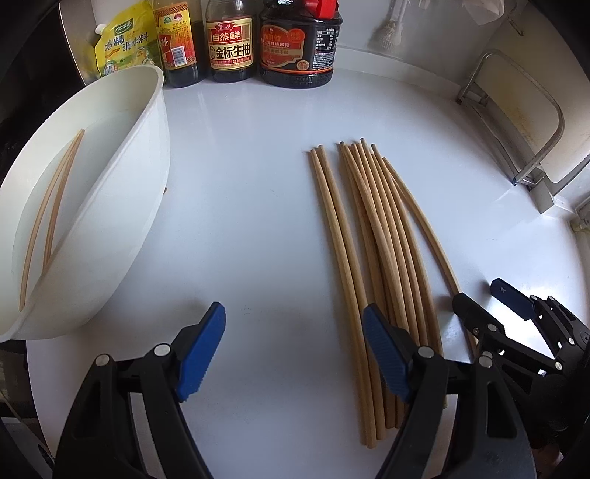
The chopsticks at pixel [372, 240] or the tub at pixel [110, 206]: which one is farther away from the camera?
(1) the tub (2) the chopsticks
(2) the chopsticks
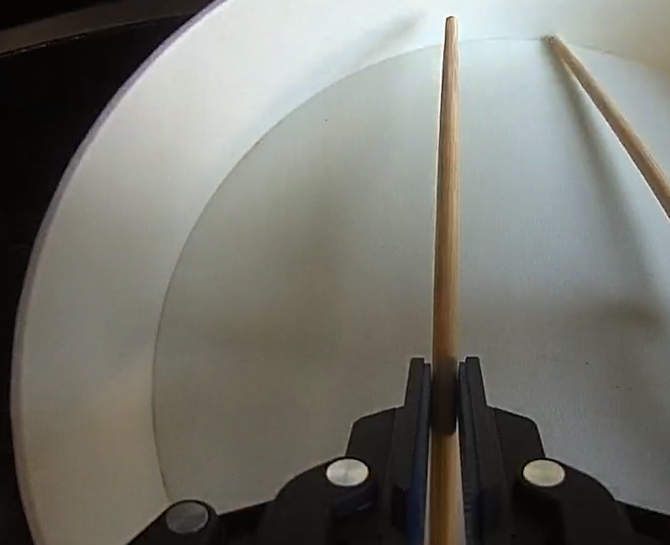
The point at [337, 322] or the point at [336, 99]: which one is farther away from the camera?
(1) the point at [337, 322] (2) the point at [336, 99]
(2) the point at [336, 99]
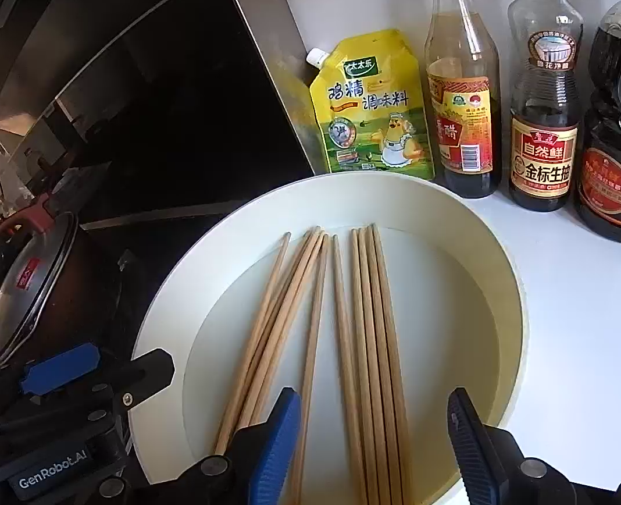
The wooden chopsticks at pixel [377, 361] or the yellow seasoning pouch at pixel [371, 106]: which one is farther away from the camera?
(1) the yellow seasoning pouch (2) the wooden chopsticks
(1) the yellow seasoning pouch
